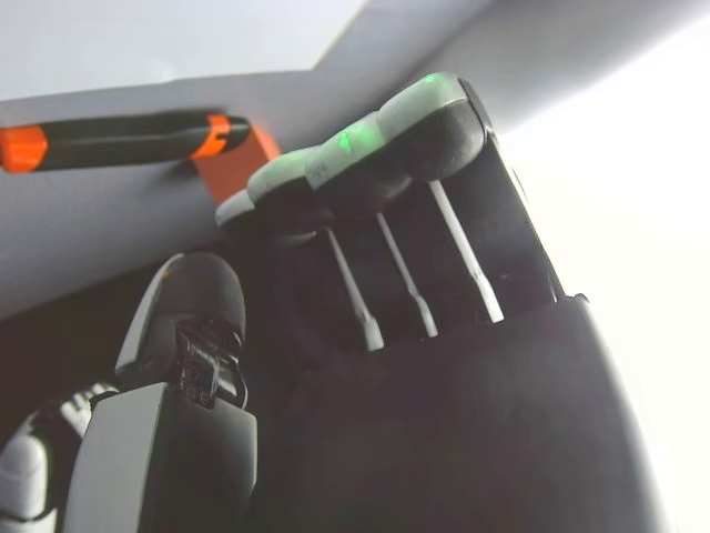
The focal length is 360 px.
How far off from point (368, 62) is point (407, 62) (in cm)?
6.2

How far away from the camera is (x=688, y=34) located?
243 millimetres

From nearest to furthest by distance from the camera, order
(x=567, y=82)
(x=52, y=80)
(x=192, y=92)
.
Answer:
(x=52, y=80), (x=192, y=92), (x=567, y=82)

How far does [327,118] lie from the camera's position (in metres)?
0.385

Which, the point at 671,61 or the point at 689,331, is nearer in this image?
the point at 671,61

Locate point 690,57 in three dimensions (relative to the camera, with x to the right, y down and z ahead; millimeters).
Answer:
(220, -160, 251)

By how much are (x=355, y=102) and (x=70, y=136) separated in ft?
0.852

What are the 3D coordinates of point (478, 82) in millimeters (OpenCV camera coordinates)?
(93, -189, 344)

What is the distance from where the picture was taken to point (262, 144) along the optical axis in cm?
31.4

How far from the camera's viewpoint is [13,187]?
236 mm

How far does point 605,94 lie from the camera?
289mm

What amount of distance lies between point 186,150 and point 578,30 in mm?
309

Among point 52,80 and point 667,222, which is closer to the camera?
point 52,80

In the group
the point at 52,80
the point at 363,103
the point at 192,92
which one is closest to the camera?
the point at 52,80

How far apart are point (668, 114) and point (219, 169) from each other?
0.368 meters

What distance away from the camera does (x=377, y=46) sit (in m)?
0.283

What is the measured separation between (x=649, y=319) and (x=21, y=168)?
1.695 ft

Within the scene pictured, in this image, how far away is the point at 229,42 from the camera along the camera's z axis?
0.621ft

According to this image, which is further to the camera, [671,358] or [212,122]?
[671,358]

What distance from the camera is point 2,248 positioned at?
322 millimetres

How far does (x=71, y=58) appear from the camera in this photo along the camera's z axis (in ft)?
0.484

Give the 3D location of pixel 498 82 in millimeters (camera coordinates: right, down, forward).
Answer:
(109, -184, 334)

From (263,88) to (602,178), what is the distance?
0.295m
